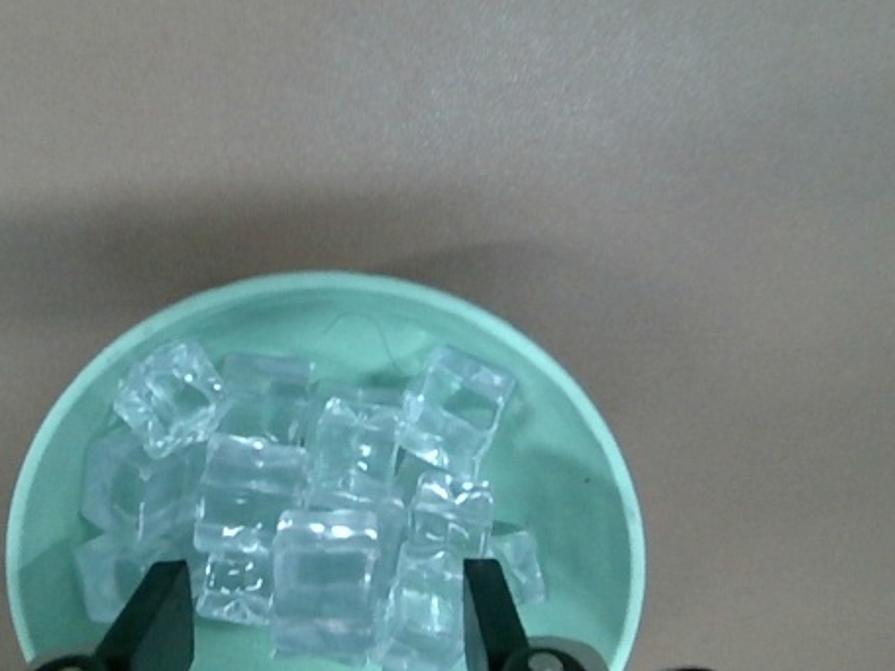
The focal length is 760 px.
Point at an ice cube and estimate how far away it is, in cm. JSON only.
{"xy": [256, 477], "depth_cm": 18.6}
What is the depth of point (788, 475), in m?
0.215
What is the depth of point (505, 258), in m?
0.202
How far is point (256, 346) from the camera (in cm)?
18.8
